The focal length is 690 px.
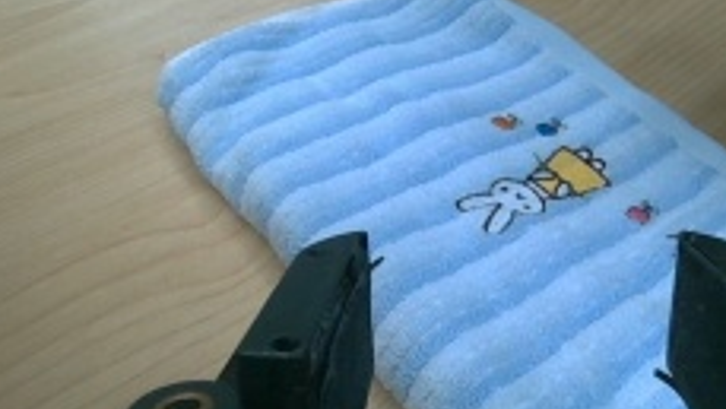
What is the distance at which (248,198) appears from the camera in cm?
23.0

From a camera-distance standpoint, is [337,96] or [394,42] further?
[394,42]

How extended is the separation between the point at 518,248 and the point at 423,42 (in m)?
0.118

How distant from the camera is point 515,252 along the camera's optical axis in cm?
20.5

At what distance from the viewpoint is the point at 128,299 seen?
22.0 centimetres

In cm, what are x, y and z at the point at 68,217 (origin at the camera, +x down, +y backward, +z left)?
(0.5, -24.5, 9.8)

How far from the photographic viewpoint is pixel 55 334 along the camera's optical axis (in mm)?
212

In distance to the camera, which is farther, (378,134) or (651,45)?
(651,45)

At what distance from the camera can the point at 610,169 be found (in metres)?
0.236

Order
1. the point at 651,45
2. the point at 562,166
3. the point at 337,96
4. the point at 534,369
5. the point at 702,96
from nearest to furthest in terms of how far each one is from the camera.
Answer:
1. the point at 534,369
2. the point at 562,166
3. the point at 337,96
4. the point at 702,96
5. the point at 651,45

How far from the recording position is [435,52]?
0.285 m

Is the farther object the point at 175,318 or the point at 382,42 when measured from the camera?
the point at 382,42

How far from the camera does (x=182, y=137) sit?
0.259 meters

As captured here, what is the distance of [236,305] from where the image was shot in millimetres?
216

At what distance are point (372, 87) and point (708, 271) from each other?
0.191 meters

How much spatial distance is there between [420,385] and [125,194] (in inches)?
5.23

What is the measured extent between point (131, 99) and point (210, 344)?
125mm

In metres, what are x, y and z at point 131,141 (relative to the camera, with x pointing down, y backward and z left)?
(-0.023, -0.272, 0.085)

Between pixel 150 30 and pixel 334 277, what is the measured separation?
265mm

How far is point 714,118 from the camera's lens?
0.271 meters

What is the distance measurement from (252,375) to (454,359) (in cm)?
11.2

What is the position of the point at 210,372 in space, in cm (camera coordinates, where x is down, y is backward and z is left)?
(4.8, -20.0, 4.3)

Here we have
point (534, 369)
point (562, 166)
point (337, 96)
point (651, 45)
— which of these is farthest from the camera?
point (651, 45)
